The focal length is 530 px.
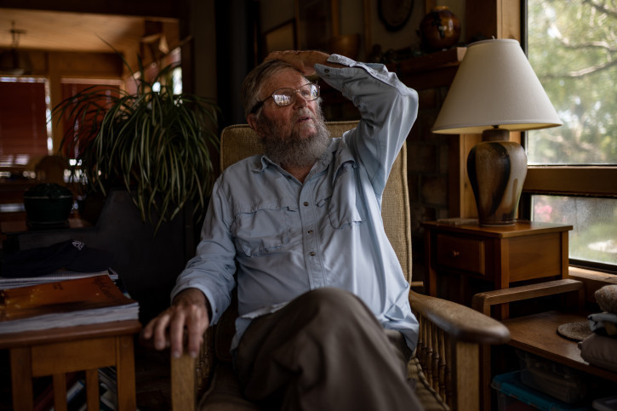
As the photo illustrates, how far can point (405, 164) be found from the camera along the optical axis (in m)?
1.72

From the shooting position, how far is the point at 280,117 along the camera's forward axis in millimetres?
1742

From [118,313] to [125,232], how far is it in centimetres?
128

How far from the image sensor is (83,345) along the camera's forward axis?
1106 millimetres

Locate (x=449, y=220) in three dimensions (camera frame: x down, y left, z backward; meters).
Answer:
(0.06, -0.56, -2.09)

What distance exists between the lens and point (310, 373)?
102 centimetres

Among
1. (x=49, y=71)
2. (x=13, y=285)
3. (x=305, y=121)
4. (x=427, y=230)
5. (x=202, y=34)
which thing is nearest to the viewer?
(x=13, y=285)

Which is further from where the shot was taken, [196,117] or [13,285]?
[196,117]

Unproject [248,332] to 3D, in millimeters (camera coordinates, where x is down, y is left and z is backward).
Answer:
(317, 149, -1316)

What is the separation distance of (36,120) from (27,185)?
5.27 m

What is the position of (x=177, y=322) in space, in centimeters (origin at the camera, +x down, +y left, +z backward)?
(24, 27, -109)

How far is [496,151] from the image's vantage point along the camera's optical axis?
5.92 ft

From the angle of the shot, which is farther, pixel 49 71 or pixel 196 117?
pixel 49 71

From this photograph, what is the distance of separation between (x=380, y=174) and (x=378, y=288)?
338 millimetres

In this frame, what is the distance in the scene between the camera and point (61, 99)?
890cm

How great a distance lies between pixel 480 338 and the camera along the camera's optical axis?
1062 millimetres

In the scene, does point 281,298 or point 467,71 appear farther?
point 467,71

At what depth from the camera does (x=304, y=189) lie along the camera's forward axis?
1597 millimetres

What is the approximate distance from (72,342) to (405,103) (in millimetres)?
1033

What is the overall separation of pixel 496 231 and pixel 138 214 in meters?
1.52

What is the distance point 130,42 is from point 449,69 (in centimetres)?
693

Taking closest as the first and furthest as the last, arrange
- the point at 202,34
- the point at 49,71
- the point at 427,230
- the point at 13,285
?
the point at 13,285 < the point at 427,230 < the point at 202,34 < the point at 49,71

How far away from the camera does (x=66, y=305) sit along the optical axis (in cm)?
114
